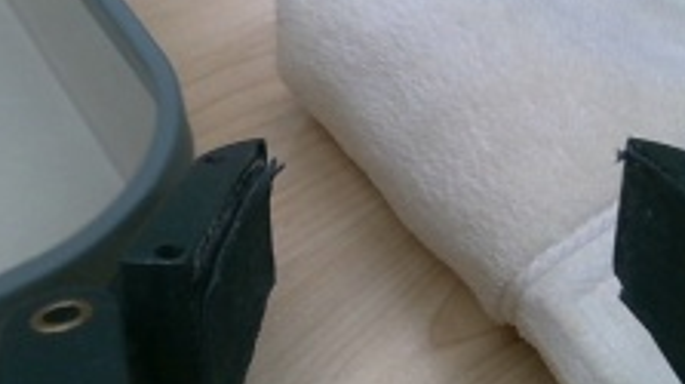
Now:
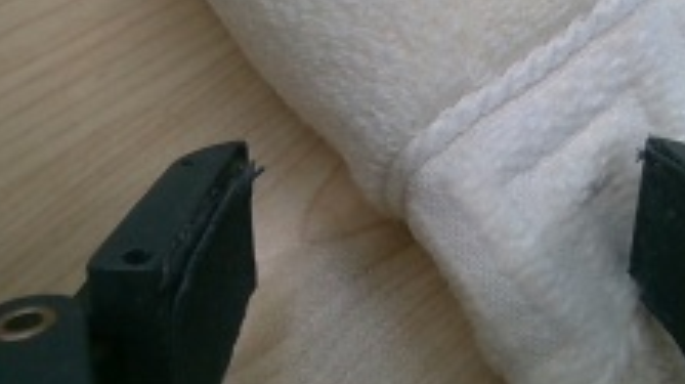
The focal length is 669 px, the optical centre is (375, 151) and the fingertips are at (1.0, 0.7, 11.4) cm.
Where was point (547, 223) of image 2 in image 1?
[605, 324]
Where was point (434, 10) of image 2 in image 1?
[530, 195]
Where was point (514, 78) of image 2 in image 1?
[580, 235]
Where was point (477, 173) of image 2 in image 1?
[559, 294]
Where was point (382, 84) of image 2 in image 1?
[500, 239]
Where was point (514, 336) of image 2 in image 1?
out of view
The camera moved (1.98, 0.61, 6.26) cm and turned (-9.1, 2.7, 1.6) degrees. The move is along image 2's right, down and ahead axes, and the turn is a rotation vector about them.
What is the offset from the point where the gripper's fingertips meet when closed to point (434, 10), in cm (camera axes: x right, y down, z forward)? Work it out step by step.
Same point in image 1: (530, 195)
Lens distortion: small
Corrected for the turn = (530, 195) rotated by (9.1, -2.7, -1.6) degrees = (497, 85)
Disparity in y = 85 - 10 = 75 px
Pixels from centre = 85 - 151 = -66 px
Depth = (focal length * move down - pixels from centre * move ahead) / disparity = (669 * 0.61 - (-66) * 6.26) / 75 = (408.09 - (-413.16)) / 75 = 821.25 / 75 = 10.9 cm
Right of the camera = (x - centre x) * depth / focal length = (434 - 375) * 10.9 / 669 = 1.0 cm
Down from the camera = (y - centre y) * depth / focal length = (10 - 151) * 10.9 / 669 = -2.3 cm
Offset = (right, down, depth) - fingertips = (1.0, -2.3, 10.9) - (1.0, 0.7, 11.4) = (0.0, -3.0, -0.5) cm
Would the fingertips close on that exact spot? no
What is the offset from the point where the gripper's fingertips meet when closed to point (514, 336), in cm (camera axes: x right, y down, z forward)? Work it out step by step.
Same point in image 1: out of view, so can't triangulate
Depth by eye ~ 9.3 cm
Right of the camera = (x - centre x) * depth / focal length = (514 - 375) * 9.3 / 669 = 1.9 cm
Down from the camera = (y - centre y) * depth / focal length = (336 - 151) * 9.3 / 669 = 2.6 cm
Offset = (right, down, depth) - fingertips = (1.9, 2.6, 9.3) - (1.0, 0.7, 11.4) = (0.9, 1.9, -2.1) cm
Would the fingertips close on that exact spot? maybe
